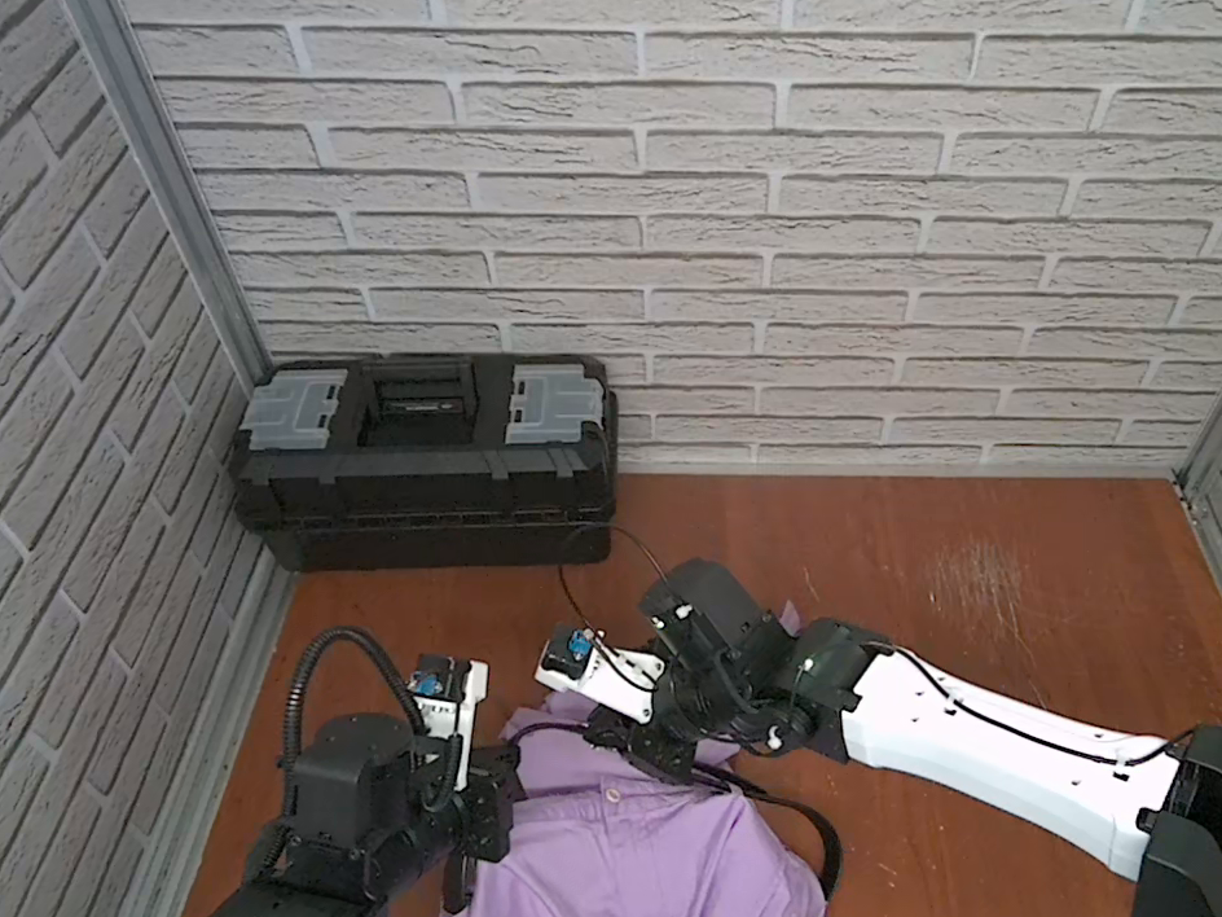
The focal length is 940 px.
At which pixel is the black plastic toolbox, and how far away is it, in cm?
(341, 463), 99.5 cm
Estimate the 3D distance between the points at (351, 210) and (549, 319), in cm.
23.7
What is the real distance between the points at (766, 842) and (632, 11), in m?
0.746
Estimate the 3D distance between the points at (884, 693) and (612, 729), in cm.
24.4
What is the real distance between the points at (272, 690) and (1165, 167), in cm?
109.4
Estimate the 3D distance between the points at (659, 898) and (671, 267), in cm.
66.6
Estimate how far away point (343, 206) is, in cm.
99.2
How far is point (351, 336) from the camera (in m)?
1.118
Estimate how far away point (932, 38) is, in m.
0.864
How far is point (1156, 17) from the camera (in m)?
0.844
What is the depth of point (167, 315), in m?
0.967
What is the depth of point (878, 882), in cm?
89.6
